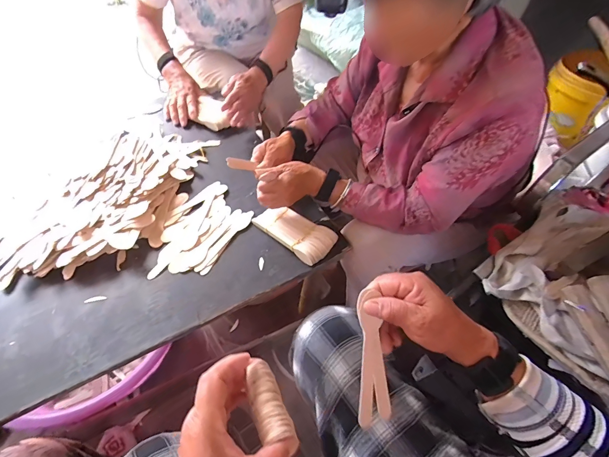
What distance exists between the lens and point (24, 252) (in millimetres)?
578

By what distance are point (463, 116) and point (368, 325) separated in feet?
1.252

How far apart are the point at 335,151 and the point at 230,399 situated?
0.730 meters

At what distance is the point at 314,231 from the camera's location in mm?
643

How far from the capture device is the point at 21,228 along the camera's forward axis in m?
0.619

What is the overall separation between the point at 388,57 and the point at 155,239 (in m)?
0.538

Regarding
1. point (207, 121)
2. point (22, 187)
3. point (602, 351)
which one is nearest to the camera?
point (602, 351)

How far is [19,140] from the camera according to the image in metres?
0.872

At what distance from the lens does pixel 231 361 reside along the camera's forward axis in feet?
0.978

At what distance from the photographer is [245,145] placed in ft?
2.734

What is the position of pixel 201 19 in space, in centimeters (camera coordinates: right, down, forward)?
(-28.9, -58.4, 94.3)

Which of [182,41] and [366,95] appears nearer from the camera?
[366,95]

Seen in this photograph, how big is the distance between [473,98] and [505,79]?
4.7 cm

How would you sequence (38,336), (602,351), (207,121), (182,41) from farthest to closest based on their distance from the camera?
1. (182,41)
2. (207,121)
3. (38,336)
4. (602,351)

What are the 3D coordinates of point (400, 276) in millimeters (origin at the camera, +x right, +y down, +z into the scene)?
(99, 49, 350)

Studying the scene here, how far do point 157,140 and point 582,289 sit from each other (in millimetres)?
860

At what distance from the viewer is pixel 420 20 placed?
1.614ft

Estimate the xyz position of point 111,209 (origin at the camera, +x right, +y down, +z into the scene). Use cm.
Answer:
(-36.2, -3.5, 62.2)

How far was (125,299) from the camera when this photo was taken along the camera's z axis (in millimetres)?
555

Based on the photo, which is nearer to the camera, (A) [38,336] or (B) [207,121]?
(A) [38,336]

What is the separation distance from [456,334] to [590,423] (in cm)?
14.6

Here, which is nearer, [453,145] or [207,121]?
[453,145]

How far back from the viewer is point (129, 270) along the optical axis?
1.942 feet
